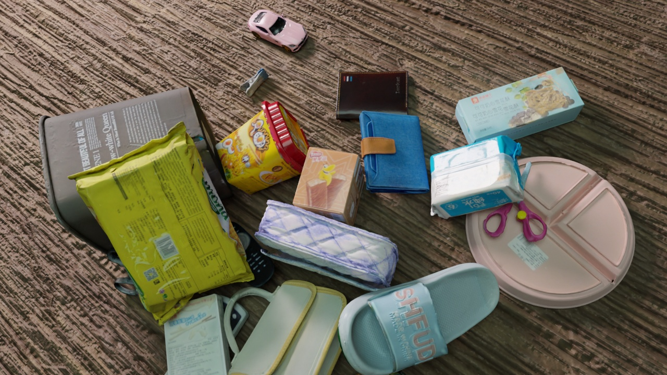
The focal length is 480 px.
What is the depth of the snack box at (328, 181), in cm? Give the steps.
Edges: (343, 151), (324, 216)
Actual span ≈ 10.2 cm
Apparent span = √((343 − 324)² + (216 − 151)²) = 68 px
Depth = focal length × actual span / apparent span = 480 × 10.2 / 68 = 72.0 cm
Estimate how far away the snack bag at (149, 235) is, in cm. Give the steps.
Edges: (103, 163), (177, 312)
Actual span ≈ 22.3 cm
Apparent span = √((177 − 103)² + (312 − 163)²) = 166 px
Depth = focal length × actual span / apparent span = 480 × 22.3 / 166 = 64.5 cm
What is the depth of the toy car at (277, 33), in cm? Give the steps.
Edges: (249, 18), (305, 42)
Actual span ≈ 11.4 cm
Apparent span = √((305 − 249)² + (42 − 18)²) = 61 px
Depth = focal length × actual span / apparent span = 480 × 11.4 / 61 = 89.7 cm
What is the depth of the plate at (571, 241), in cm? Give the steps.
Edges: (466, 232), (634, 232)
Actual span ≈ 24.1 cm
Apparent span = 634 − 466 = 168 px
Depth = focal length × actual span / apparent span = 480 × 24.1 / 168 = 68.9 cm
